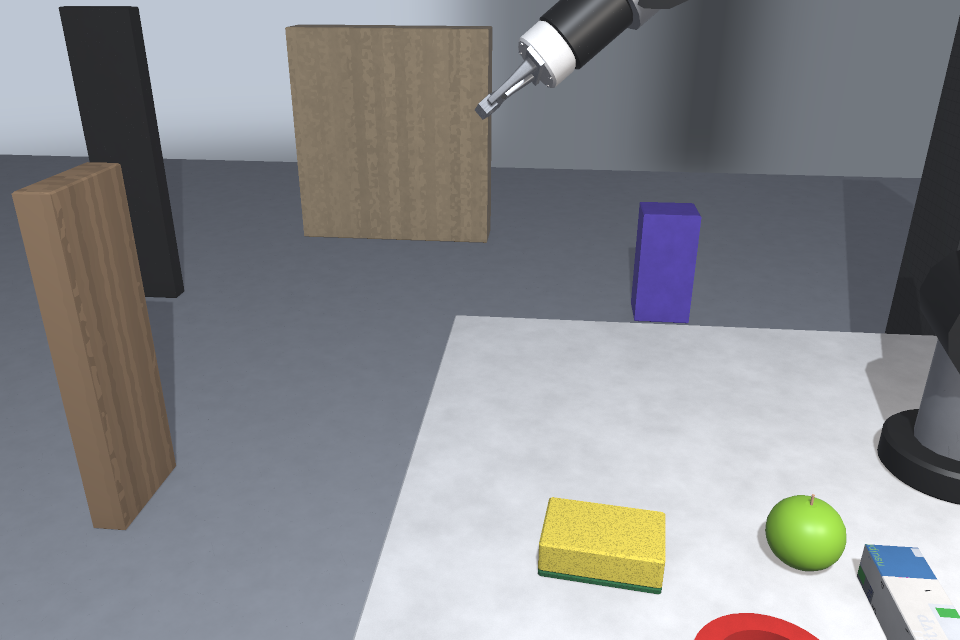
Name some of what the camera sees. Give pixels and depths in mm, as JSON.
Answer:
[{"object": "sponge", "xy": [603, 545], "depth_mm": 673}]

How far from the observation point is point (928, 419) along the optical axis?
81.0 centimetres

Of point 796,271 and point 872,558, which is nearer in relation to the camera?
point 872,558

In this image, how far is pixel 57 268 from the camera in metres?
1.555

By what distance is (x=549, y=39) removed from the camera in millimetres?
780

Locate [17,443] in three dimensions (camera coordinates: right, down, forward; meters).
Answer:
(-1.270, 0.339, 2.152)

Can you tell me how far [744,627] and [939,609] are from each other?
0.498 ft

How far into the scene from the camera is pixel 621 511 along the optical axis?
0.716m

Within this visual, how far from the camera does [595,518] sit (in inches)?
27.82

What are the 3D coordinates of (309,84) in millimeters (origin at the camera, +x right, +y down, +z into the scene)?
(-767, -1059, 3523)

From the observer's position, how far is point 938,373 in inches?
31.20

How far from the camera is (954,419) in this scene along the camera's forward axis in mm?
784

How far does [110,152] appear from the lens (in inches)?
113.47

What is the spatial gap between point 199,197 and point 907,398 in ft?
13.700

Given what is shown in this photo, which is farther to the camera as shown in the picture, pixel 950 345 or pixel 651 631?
pixel 950 345

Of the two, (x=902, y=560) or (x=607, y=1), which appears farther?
(x=607, y=1)

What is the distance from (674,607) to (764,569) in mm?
102

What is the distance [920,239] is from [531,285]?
5.397ft
